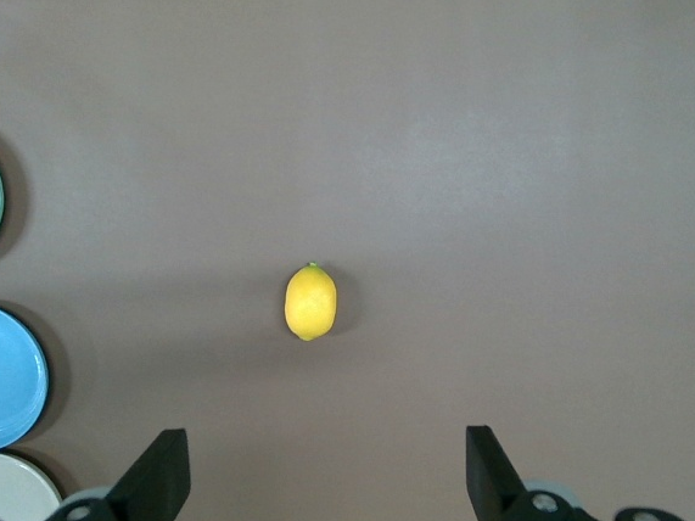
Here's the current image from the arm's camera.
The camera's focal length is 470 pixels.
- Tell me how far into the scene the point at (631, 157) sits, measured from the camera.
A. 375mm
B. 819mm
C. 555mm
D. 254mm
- C. 555mm
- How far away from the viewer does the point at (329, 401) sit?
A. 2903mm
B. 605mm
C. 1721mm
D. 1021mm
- B. 605mm
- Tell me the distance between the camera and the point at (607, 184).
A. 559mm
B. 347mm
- A. 559mm
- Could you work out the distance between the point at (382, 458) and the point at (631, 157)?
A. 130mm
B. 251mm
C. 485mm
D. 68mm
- C. 485mm
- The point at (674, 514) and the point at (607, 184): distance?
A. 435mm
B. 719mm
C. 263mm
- A. 435mm
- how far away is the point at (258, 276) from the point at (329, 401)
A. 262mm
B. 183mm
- B. 183mm
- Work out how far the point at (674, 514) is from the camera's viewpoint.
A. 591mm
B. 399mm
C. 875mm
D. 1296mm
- A. 591mm
